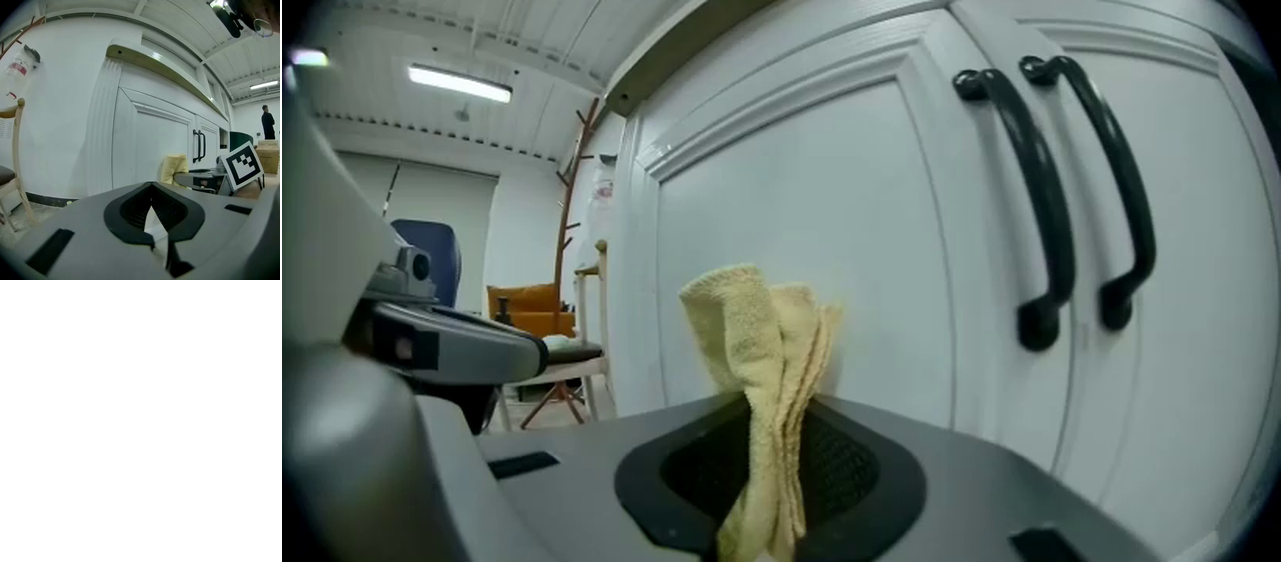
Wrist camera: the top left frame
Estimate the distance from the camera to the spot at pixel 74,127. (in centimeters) 13.6 centimeters
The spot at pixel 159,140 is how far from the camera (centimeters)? 20.8 centimeters
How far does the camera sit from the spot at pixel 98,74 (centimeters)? 15.1 centimeters
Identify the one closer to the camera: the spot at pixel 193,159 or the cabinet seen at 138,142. the cabinet seen at 138,142
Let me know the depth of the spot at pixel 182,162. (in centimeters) 18.9 centimeters
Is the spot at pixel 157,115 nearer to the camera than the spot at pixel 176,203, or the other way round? the spot at pixel 176,203
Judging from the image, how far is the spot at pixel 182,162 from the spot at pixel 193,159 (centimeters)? 11.2 centimeters
